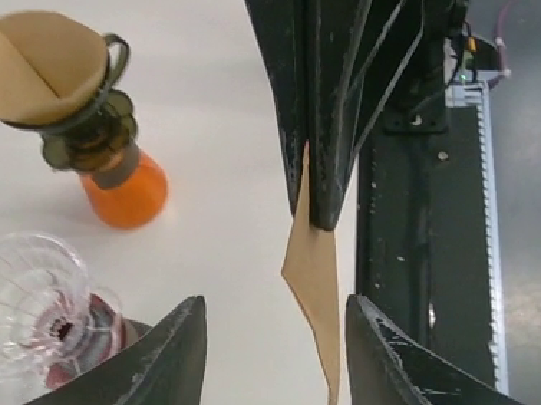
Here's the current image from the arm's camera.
Prompt: Work out how far the gripper fingertips are from the brown paper coffee filter at [35, 65]. Roughly is fine.
Response: 17in

